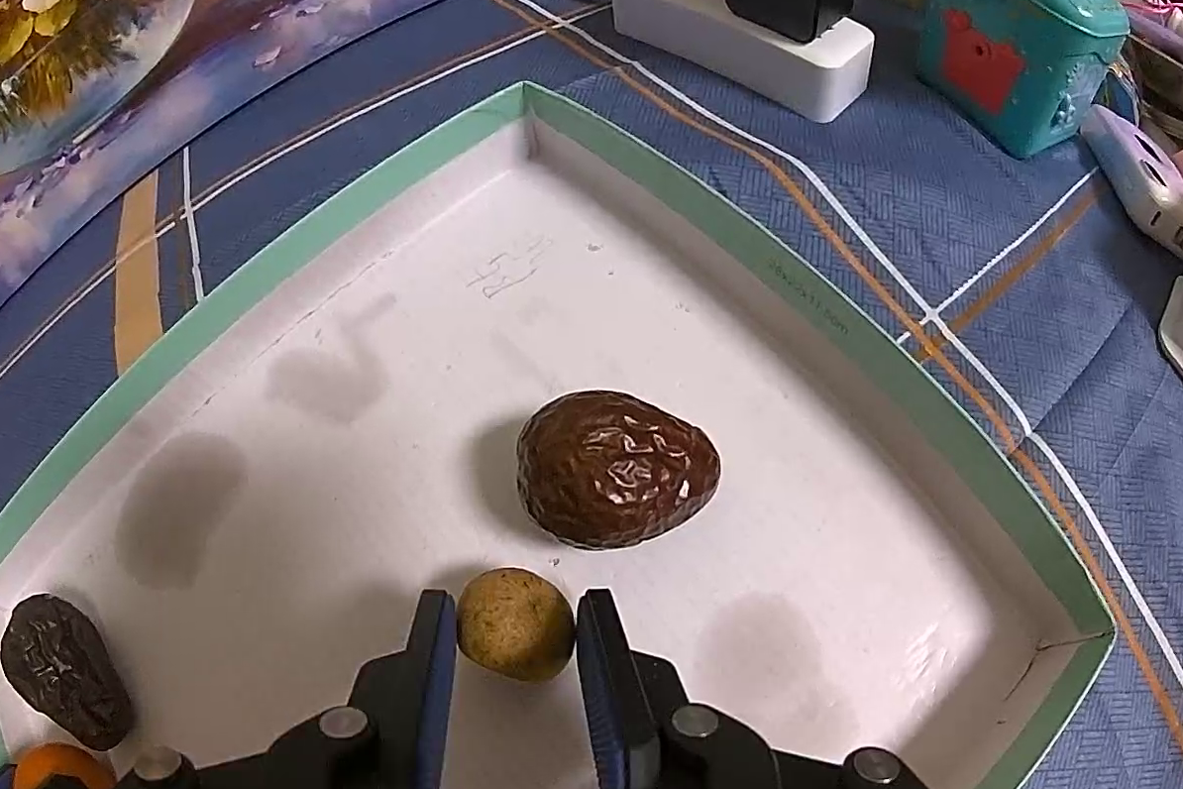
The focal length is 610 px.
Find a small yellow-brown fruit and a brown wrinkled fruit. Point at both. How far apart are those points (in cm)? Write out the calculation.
Small yellow-brown fruit: pixel (513, 636), depth ≈ 12.1 cm
Brown wrinkled fruit: pixel (618, 481), depth ≈ 12.4 cm
Difference in the image plane ≈ 3.8 cm
Depth difference = 12.4 - 12.1 = 0.3 cm
Straight-line distance = √(difference in the image plane² + depth difference²) = √(3.8² + 0.3²) = 3.8 cm
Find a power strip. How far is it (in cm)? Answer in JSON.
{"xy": [749, 35], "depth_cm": 18.3}
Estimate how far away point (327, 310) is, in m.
0.19
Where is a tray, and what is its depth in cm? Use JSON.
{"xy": [808, 287], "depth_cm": 13.3}
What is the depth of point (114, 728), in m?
0.14
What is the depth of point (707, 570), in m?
0.14
